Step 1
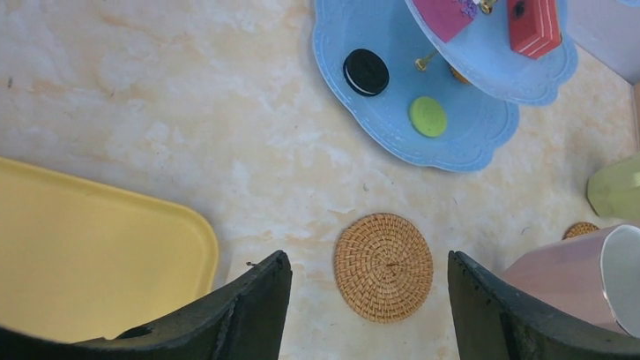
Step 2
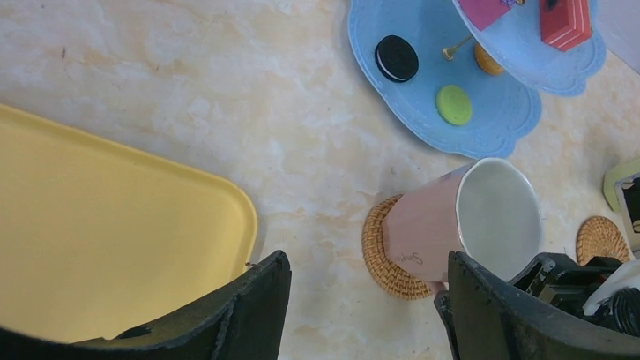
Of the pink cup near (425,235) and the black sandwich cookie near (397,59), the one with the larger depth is the black sandwich cookie.
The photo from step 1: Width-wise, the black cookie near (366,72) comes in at five centimetres.
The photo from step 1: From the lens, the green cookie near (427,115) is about forty centimetres away.
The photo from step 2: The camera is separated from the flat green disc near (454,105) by forty centimetres.
